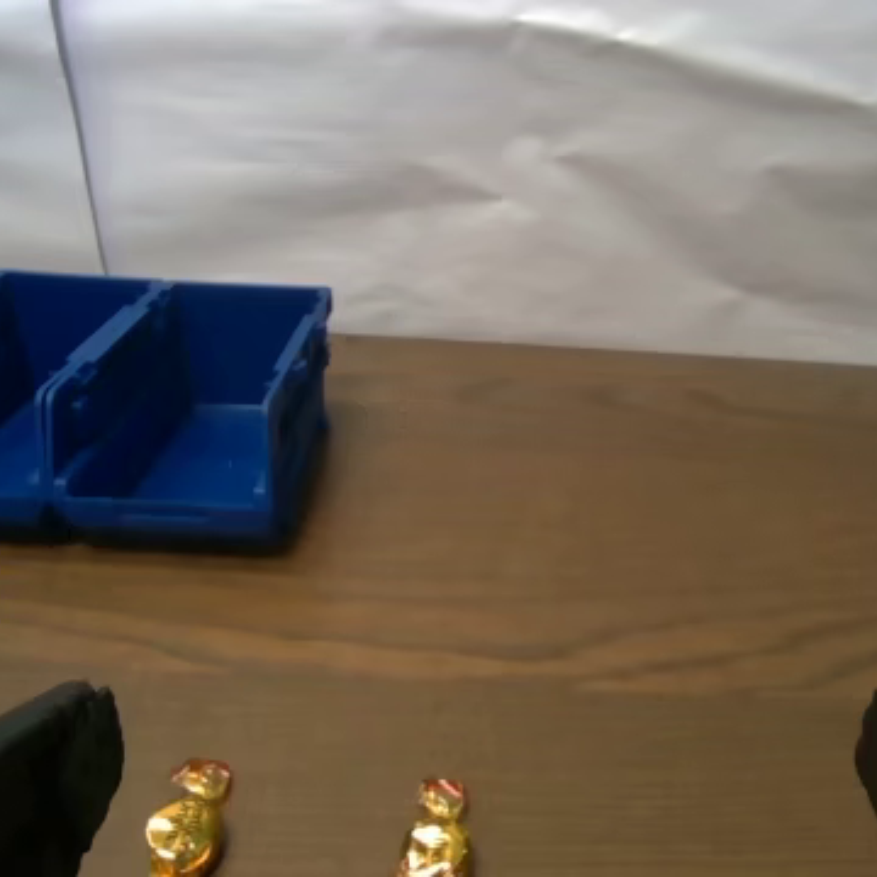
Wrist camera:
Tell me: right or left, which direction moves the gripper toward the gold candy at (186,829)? left
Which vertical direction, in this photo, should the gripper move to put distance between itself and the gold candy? up
